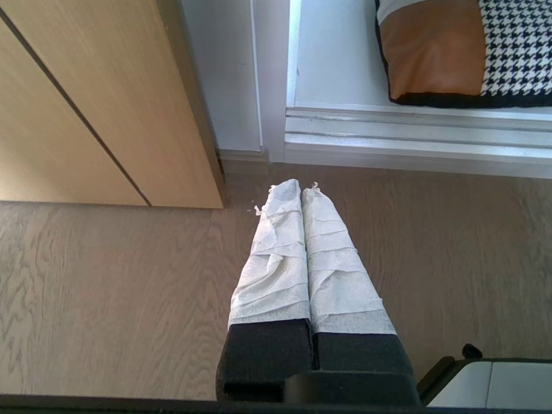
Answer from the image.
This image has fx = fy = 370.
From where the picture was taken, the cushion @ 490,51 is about 72 cm away.
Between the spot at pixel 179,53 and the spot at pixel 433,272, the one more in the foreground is the spot at pixel 179,53.
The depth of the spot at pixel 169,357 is 68 cm.
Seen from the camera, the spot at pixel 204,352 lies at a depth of 68 cm.
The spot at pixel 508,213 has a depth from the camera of 81 cm.
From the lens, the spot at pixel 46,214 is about 78 cm away.
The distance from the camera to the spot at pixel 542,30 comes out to 72 cm.
